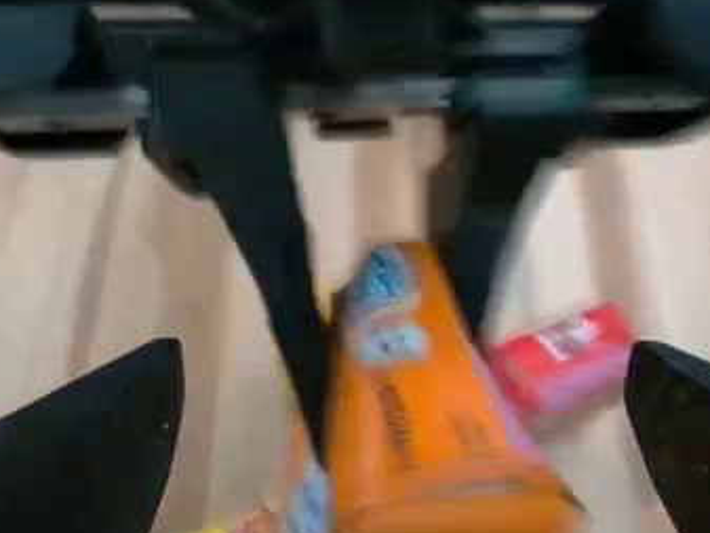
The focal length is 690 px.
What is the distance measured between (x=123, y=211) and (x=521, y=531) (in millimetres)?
467

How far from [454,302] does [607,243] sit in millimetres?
396

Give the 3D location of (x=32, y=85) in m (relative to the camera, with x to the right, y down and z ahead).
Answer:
(-0.064, -0.036, 0.134)

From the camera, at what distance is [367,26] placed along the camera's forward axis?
13.9 centimetres

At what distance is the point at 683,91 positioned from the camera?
146 mm

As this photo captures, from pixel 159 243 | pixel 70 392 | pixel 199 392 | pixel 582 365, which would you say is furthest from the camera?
pixel 159 243

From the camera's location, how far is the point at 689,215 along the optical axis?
1.701ft

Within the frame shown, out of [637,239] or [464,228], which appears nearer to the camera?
[464,228]

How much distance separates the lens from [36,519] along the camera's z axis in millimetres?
65

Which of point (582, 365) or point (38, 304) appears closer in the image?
point (582, 365)

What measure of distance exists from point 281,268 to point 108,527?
0.232 ft

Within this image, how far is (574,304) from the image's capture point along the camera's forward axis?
0.48m

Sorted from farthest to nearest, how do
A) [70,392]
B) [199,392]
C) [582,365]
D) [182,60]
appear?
1. [199,392]
2. [582,365]
3. [182,60]
4. [70,392]

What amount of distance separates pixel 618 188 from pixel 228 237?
11.83 inches

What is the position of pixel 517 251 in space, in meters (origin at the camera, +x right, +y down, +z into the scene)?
(0.118, -0.011, 0.502)

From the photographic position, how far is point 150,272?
49.0cm

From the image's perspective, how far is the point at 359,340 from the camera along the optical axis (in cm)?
12.9

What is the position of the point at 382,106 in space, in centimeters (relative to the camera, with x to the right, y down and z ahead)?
(0.6, -3.6, 15.5)

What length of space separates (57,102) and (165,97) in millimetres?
26

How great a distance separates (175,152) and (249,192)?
0.055ft

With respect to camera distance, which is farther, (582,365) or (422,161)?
(422,161)

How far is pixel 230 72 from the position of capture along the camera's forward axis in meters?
0.14

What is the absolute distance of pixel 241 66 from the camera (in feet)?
0.45
